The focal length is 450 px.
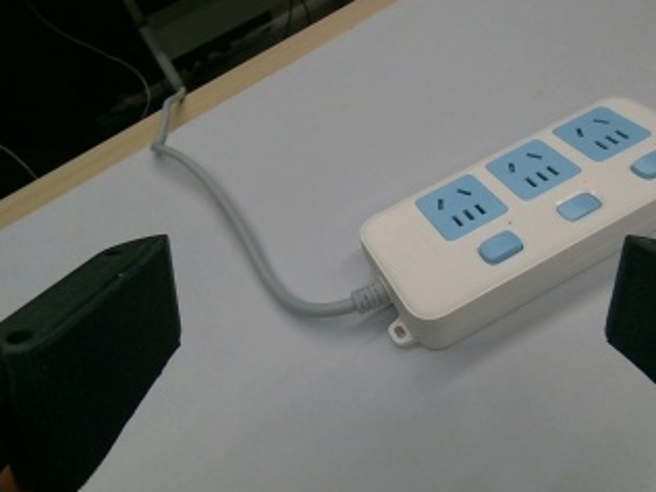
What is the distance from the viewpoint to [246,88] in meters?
0.458

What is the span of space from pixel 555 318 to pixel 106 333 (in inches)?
7.37

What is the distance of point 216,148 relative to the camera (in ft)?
1.211

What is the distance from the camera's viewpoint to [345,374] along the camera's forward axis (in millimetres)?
211

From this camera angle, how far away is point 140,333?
8.2cm

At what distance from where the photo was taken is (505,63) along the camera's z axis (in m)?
0.329

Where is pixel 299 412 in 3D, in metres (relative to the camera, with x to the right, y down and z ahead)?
(-0.012, 0.076, 0.206)

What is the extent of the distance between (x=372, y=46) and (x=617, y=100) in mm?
233

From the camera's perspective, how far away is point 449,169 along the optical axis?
0.278 metres

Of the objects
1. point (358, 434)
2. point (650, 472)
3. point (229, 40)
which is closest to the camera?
point (650, 472)

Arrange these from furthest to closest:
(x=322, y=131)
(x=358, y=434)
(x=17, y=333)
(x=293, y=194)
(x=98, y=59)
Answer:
(x=98, y=59) > (x=322, y=131) > (x=293, y=194) > (x=358, y=434) > (x=17, y=333)

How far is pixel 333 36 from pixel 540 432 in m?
0.416

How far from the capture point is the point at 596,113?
0.230m

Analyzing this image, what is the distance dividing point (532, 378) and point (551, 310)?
0.035 meters

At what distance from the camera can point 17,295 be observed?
1.045ft

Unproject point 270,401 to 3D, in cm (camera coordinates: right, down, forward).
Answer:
(-2.7, 7.3, 21.4)

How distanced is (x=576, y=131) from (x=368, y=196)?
12.2cm

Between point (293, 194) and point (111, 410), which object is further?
point (293, 194)

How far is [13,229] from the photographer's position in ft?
1.231

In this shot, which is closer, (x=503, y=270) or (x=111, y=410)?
(x=111, y=410)

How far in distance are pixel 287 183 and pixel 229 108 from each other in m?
0.133

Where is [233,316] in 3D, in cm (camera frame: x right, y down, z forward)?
(-5.2, 3.9, 25.3)

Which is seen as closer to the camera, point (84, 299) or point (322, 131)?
point (84, 299)
